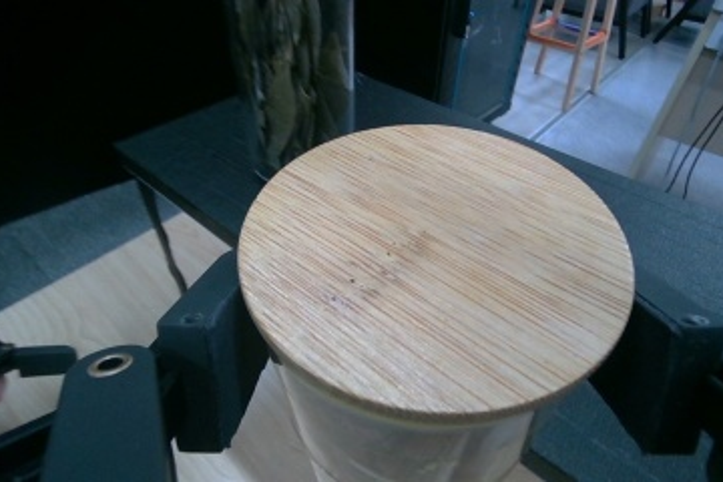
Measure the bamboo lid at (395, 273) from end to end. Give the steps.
Actual span ≈ 6.5 cm
Edge pixels: (242, 273), (631, 273)
Span in the image = 631 - 242 = 389 px
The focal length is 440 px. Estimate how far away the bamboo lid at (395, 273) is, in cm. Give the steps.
Depth = focal length × actual span / span in the image = 440 × 6.5 / 389 = 7.4 cm
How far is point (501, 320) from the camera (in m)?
0.067
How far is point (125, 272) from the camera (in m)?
0.500
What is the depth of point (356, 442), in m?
0.069
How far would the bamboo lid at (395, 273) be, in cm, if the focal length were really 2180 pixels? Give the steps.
Depth = focal length × actual span / span in the image = 2180 × 6.5 / 389 = 36.4 cm
